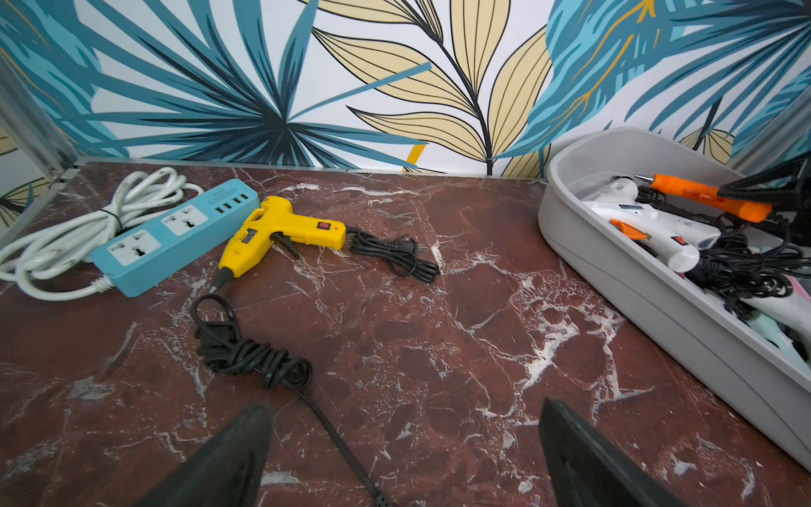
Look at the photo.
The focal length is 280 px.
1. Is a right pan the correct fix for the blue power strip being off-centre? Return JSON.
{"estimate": "no"}
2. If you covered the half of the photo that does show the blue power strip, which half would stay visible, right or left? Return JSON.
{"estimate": "right"}
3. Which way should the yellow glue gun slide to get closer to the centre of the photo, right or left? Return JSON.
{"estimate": "right"}
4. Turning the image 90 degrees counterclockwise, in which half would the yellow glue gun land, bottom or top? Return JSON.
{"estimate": "bottom"}
